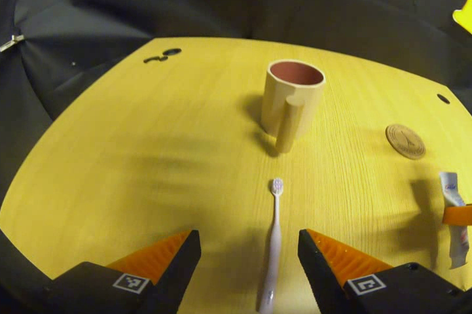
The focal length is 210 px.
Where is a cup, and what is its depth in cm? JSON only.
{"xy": [294, 86], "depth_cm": 22.7}
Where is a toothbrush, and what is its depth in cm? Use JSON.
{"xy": [268, 299], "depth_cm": 14.6}
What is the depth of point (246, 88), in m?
0.38
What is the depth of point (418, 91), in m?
0.45
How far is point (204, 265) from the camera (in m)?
0.17
